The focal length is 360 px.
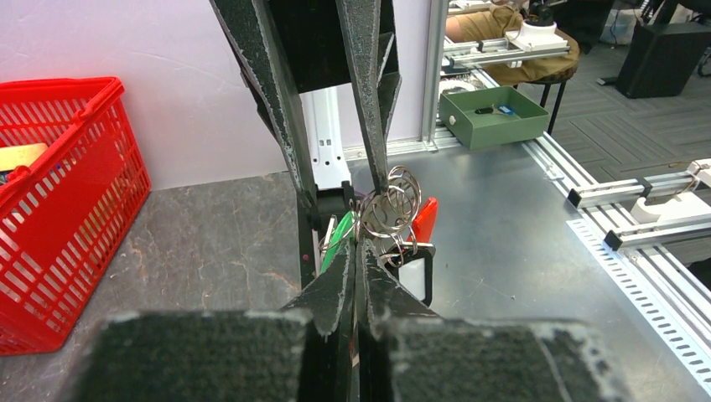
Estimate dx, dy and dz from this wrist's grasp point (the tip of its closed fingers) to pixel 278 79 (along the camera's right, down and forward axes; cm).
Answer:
(-3.0, -6.6, -1.1)

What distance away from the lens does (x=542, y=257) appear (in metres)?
0.609

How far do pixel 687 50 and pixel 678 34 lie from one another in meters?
0.156

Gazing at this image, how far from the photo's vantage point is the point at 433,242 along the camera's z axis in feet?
2.115

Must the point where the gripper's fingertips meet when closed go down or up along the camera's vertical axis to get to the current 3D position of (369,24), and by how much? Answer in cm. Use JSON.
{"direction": "up", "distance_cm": 8.4}

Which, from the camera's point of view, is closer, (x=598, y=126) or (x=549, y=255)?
(x=549, y=255)

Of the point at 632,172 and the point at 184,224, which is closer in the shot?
the point at 184,224

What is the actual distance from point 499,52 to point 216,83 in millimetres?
956

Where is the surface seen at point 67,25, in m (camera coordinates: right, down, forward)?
(-0.507, -0.305, 0.619)

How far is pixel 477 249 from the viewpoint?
0.629m

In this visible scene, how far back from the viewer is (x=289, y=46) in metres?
0.174

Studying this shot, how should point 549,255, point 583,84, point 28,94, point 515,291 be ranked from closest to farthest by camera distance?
1. point 515,291
2. point 549,255
3. point 28,94
4. point 583,84

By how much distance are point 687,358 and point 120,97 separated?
3.201ft

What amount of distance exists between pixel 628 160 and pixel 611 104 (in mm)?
721

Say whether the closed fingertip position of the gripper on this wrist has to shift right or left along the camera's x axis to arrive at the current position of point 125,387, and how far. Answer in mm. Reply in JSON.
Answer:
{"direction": "left", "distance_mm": 18}

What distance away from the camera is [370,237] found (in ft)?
0.498

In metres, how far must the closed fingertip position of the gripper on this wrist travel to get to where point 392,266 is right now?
0.021

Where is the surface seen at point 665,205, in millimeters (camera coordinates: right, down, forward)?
(583, 7, 687)

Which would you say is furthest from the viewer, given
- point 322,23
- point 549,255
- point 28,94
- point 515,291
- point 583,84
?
point 583,84

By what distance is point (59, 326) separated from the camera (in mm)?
517

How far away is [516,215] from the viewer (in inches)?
27.00

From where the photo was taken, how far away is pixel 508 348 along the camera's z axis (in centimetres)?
3.2

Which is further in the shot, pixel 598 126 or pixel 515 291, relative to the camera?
pixel 598 126

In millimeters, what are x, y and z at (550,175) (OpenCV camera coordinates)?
(404, -57, 770)

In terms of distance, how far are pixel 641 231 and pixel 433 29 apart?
0.524 metres

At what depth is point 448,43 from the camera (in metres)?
1.326

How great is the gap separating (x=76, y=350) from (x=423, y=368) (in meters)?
0.682
